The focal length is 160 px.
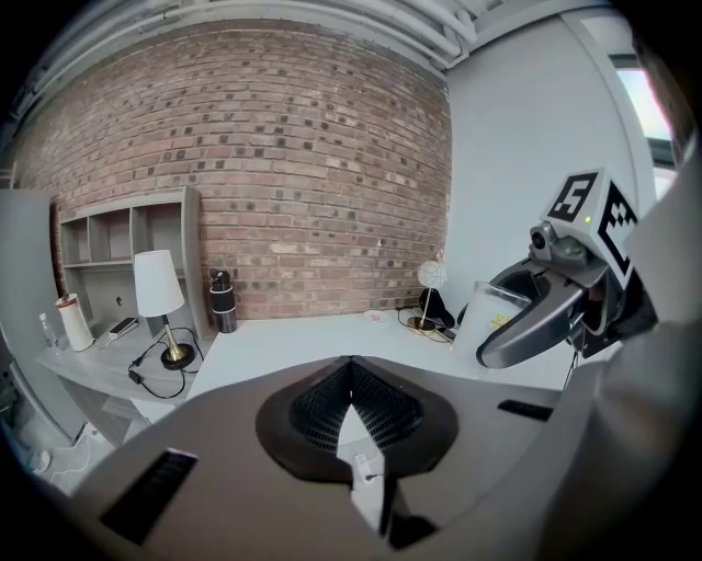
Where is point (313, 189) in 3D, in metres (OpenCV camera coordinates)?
(-0.158, -0.394, 0.659)

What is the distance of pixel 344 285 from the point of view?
2.748 ft

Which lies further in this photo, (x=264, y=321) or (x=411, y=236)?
(x=411, y=236)

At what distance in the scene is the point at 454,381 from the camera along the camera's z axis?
0.202ft

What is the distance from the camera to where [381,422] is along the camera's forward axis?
6.9 cm

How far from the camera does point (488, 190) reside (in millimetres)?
702

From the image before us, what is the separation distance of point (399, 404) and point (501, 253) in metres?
1.013

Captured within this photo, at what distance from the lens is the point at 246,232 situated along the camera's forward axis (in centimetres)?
61.0

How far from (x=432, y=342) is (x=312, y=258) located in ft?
2.209

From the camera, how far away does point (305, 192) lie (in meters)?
0.651

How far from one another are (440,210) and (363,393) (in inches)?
45.30

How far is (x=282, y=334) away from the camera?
2.101 ft

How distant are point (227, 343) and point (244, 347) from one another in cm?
7.5

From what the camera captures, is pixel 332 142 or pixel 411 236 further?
pixel 411 236

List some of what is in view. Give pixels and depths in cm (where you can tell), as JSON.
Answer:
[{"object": "table", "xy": [295, 340], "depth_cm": 61.7}, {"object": "lamp", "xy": [160, 290]}, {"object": "clear cup", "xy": [489, 319]}]

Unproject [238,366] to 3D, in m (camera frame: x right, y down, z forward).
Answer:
(-0.351, 0.277, 0.430)

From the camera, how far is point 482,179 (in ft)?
2.373

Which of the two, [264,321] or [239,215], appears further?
[264,321]
